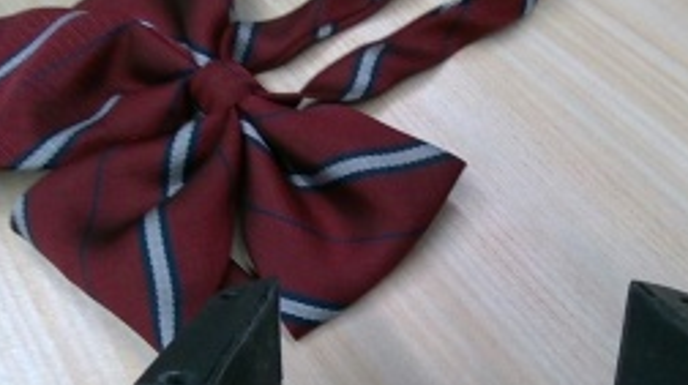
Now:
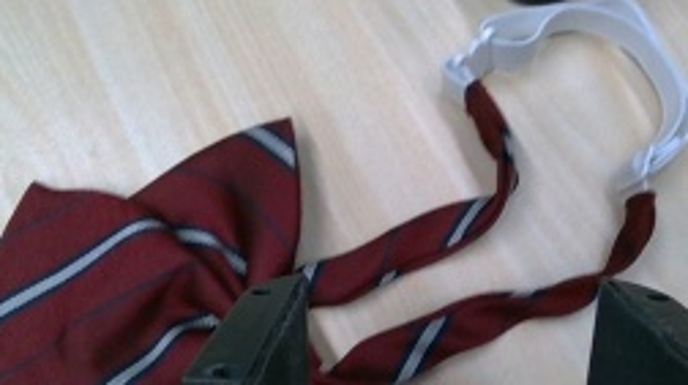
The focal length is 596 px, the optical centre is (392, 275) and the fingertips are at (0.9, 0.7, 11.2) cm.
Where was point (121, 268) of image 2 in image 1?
[58, 48]
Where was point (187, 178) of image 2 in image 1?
out of view
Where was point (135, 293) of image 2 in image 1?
[74, 60]
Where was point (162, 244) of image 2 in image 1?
[97, 22]
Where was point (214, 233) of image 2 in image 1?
[149, 19]
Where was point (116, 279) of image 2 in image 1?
[54, 55]
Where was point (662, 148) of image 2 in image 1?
out of view
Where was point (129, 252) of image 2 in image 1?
[65, 34]
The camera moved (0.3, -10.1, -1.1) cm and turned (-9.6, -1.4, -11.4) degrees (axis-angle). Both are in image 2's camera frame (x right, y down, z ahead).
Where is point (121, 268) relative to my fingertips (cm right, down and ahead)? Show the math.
In image 1: (58, 48)
Lens distortion: small
Corrected for the turn = (58, 48) rotated by (9.6, 1.4, 11.4) degrees = (112, -139)
Disparity in y = -139 − 268 = -407 px
Pixels from centre = -139 − 275 = -414 px
Depth = (focal length × move down − pixels from centre × move ahead) / disparity = (596 × (-10.1) − (-414) × (-1.1)) / (-407) = (-6019.6 − 455.4) / (-407) = -6475 / (-407) = 15.9 cm
Right of the camera = (x − centre x) × depth / focal length = (121 − 392) × 15.9 / 596 = -7.2 cm
Down from the camera = (y − centre y) × depth / focal length = (268 − 275) × 15.9 / 596 = -0.2 cm
Offset = (right, down, depth) − fingertips = (-7.2, -0.2, 15.9) − (0.9, 0.7, 11.2) = (-8.1, -0.9, 4.7) cm
Between the fingers? no
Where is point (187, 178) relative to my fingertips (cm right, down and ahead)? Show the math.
In image 1: out of view, so can't triangulate
Depth ≈ 17.1 cm
Right of the camera = (x − centre x) × depth / focal length = (187 − 392) × 17.1 / 596 = -5.9 cm
Down from the camera = (y − centre y) × depth / focal length = (178 − 275) × 17.1 / 596 = -2.8 cm
Offset = (right, down, depth) − fingertips = (-5.9, -2.8, 17.1) − (0.9, 0.7, 11.2) = (-6.8, -3.5, 5.9) cm
Between the fingers? no
